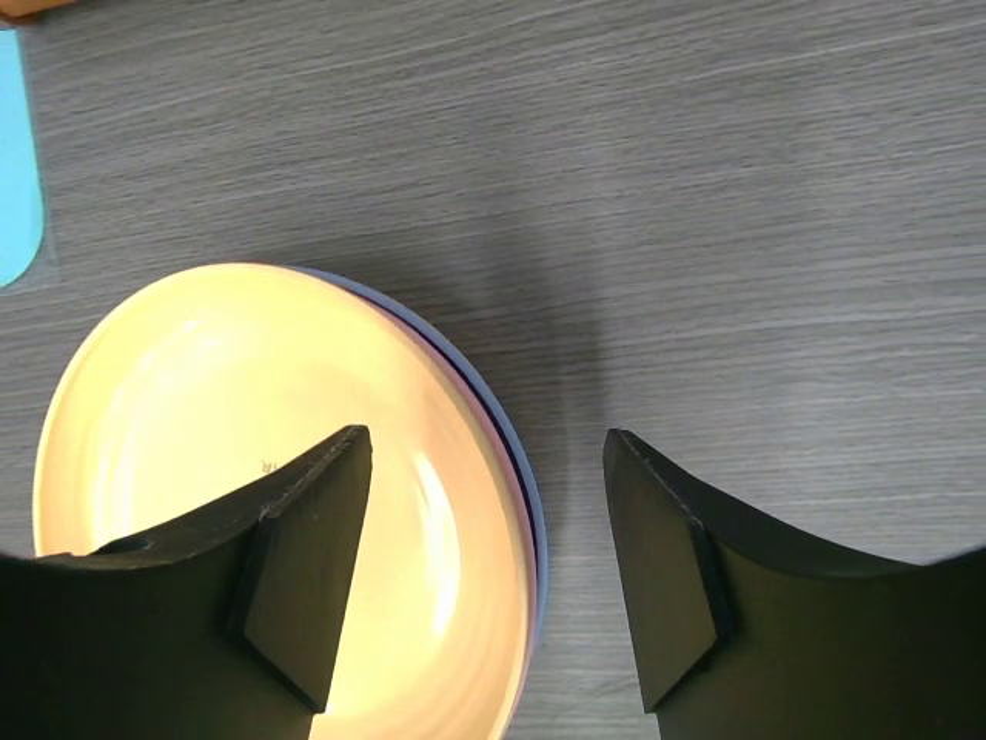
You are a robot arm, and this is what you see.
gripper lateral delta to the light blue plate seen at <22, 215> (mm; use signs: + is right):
-212
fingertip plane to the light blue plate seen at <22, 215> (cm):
14
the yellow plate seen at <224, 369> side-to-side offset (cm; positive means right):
-10
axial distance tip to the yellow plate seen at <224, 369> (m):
0.06
